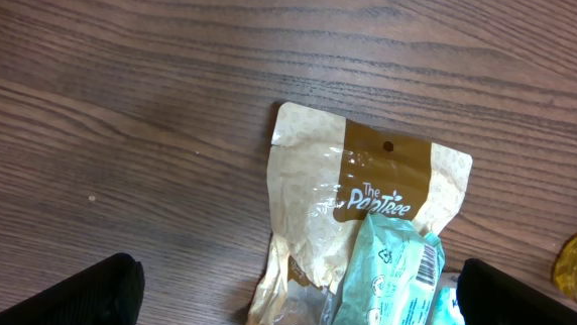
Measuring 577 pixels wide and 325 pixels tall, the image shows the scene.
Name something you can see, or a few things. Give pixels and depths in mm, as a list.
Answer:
- teal packet (395, 276): 204 mm
- cream-and-brown snack bag (362, 177): 202 mm

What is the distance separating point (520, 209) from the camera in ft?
0.843

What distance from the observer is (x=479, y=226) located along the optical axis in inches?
10.09

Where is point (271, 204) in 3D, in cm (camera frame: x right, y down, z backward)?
(-1.0, 2.7, -20.9)

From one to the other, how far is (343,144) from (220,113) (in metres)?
0.083

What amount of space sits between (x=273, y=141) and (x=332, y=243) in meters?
0.072

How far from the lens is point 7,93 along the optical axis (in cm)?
20.1

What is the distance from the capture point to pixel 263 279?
0.794ft

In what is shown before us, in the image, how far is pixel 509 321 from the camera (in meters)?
0.073

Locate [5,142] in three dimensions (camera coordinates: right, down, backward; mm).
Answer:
(-176, -12, -207)

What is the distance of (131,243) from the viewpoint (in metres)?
0.230

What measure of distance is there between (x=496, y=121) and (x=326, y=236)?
0.516ft

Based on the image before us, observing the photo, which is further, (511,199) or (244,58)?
(511,199)

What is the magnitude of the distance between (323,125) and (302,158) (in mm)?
25

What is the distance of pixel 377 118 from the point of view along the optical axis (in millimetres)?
228

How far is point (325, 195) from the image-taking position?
7.70 inches

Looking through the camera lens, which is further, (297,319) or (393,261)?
(297,319)

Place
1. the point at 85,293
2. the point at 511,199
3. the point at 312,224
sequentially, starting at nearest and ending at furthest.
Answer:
the point at 85,293
the point at 312,224
the point at 511,199
